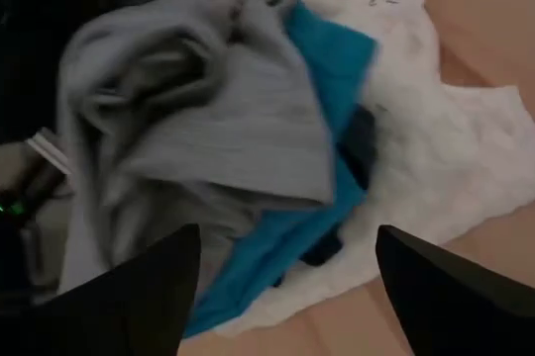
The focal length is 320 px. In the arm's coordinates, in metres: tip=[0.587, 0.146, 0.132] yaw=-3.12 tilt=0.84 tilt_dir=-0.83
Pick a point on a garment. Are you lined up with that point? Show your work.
Garment: at (461, 171)
Spot straight below the gripper: (391, 246)
Gap right in the picture ~ 0.045 m
Gap up in the picture ~ 0.041 m
Picture right, in the arm's axes = (cos(yaw), sin(yaw)) = (cos(-3.12), sin(-3.12)) = (-1.000, -0.022)
Picture up, in the arm's axes = (-sin(yaw), cos(yaw)) = (0.022, -1.000)
Move = gap right * picture right + gap up * picture up = 0.045 * (-1.000, -0.022) + 0.041 * (0.022, -1.000) = (-0.044, -0.042) m
Goal = tip + move = (0.587, 0.146) + (-0.044, -0.042) = (0.543, 0.104) m
Distance to move = sqrt((-0.044)**2 + (-0.042)**2) = 0.061 m
Lined up (within 0.02 m)? 0.061 >= 0.02, so no
